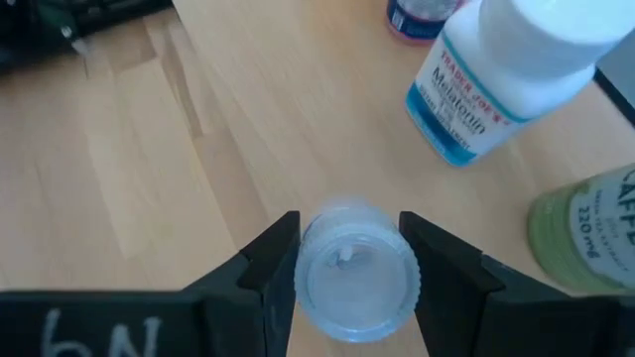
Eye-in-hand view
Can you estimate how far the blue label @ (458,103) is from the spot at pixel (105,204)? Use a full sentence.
distance from the spot at pixel (105,204) to the blue label @ (458,103) is roughly 31.0 cm
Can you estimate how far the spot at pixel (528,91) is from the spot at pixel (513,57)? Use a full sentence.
distance from the spot at pixel (513,57) to the spot at pixel (528,91) is roughly 1.3 cm
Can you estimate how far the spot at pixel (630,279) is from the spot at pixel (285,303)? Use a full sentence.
distance from the spot at pixel (285,303) to the spot at pixel (630,279) is roughly 11.6 cm
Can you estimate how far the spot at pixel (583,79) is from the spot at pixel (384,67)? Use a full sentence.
distance from the spot at pixel (384,67) to the spot at pixel (583,79) is roughly 9.2 cm
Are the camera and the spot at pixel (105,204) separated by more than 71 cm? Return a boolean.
False
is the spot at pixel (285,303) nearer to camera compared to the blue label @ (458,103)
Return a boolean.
True
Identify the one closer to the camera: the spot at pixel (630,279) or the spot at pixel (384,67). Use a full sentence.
Between the spot at pixel (630,279) and the spot at pixel (384,67), the one closer to the camera is the spot at pixel (630,279).
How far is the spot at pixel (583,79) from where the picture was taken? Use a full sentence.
The distance from the camera to the spot at pixel (583,79) comes out to 10.2 cm.
